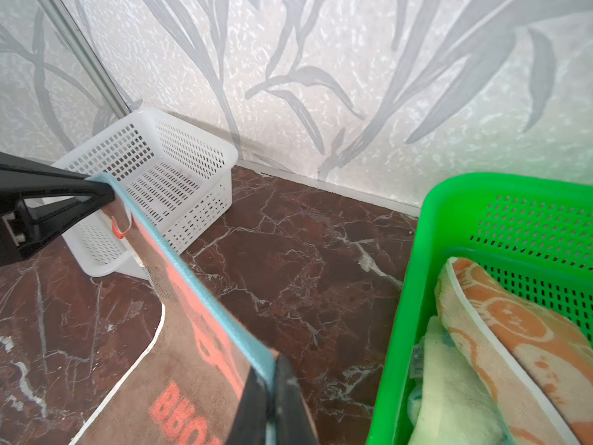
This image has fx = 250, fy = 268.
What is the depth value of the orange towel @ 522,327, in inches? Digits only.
9.4
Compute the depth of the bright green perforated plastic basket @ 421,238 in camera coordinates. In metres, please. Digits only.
0.272
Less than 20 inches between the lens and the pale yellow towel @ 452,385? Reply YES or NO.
YES.
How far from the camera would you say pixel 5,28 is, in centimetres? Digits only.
43.9
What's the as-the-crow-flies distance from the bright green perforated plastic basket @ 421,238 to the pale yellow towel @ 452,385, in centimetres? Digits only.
12.3
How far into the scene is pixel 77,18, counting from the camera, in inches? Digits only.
19.6
